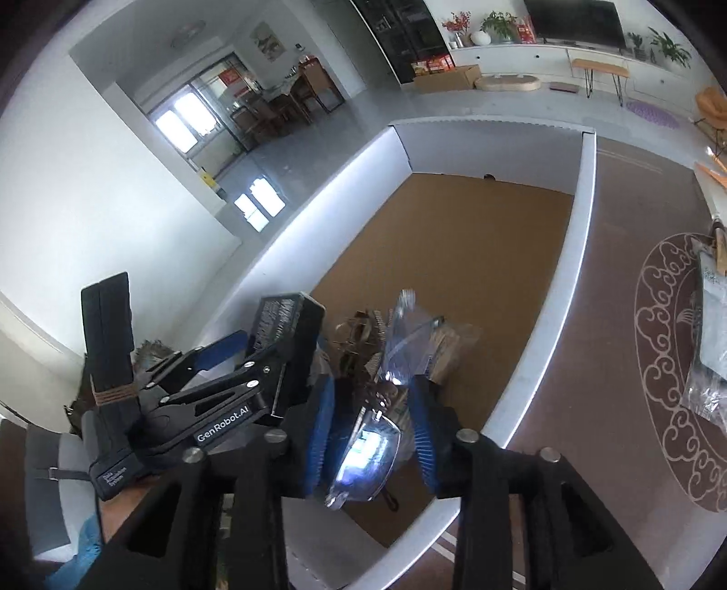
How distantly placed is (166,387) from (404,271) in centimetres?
27.3

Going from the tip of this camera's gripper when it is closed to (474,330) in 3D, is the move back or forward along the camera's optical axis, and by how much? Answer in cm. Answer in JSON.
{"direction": "forward", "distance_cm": 11.7}

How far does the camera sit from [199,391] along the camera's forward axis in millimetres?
145

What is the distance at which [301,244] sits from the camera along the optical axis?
1.183ft

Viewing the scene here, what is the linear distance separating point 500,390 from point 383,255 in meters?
0.223

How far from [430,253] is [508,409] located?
8.92 inches

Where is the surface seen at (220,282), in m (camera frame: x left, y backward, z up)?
(1.133, -1.937, 0.226)

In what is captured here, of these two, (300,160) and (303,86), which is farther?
(303,86)

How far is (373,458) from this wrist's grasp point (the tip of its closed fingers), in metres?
0.039

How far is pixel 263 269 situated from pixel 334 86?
4.382 m

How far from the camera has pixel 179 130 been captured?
10.289 feet

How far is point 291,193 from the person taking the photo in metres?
2.143

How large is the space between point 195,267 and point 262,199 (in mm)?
1056

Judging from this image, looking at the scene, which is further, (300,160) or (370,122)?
(300,160)

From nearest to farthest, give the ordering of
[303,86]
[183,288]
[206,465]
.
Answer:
1. [206,465]
2. [183,288]
3. [303,86]

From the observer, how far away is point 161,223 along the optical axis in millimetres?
1476

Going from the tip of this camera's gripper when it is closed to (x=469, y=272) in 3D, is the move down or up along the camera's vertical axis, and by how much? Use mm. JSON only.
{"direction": "up", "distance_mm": 78}

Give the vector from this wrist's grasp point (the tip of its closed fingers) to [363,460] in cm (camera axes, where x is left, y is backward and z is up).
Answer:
(0.4, 0.1, -3.9)

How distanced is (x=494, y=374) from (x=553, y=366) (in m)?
0.054

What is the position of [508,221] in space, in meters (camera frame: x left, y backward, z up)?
(-0.165, -0.288, 0.106)

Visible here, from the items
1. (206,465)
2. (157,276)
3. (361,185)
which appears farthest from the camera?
(157,276)

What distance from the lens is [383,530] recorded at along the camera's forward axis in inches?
7.23

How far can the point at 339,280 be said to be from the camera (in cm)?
36.9

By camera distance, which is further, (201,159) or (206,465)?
(201,159)

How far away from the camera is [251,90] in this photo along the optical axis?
330.5cm

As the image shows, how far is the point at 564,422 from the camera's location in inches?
6.64

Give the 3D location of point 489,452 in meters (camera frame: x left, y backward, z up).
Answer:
(-0.035, -0.068, -0.041)
